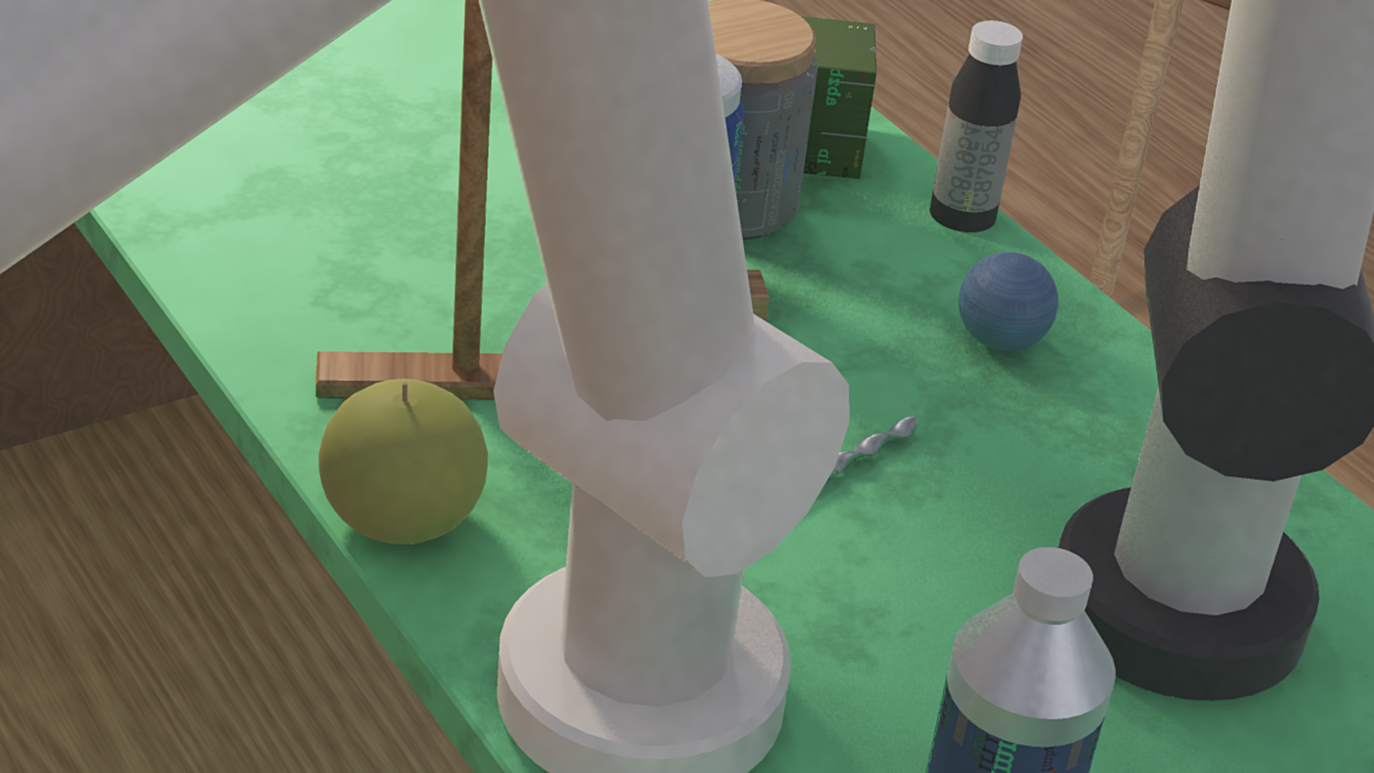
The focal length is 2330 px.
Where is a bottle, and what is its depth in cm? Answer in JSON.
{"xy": [978, 130], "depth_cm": 139.3}
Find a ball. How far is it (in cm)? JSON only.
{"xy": [1008, 301], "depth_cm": 130.1}
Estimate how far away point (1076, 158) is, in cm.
293.1
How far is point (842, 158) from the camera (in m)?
1.466
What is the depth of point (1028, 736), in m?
0.949
